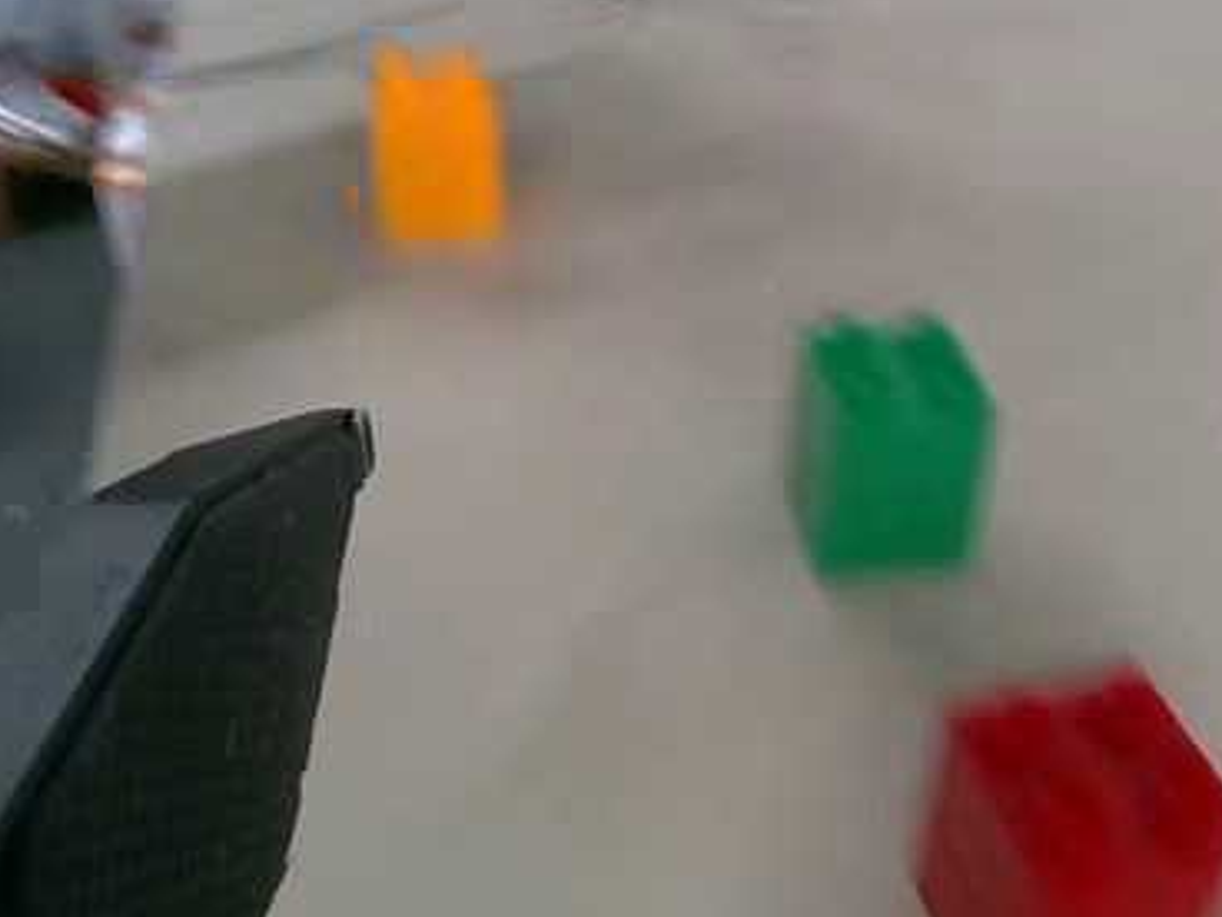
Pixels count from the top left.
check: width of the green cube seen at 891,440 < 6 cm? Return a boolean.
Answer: true
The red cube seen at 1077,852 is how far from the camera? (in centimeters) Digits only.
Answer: 15.9
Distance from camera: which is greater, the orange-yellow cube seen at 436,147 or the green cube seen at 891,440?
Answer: orange-yellow cube
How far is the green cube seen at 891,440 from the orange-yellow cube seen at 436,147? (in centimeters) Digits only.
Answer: 16.3
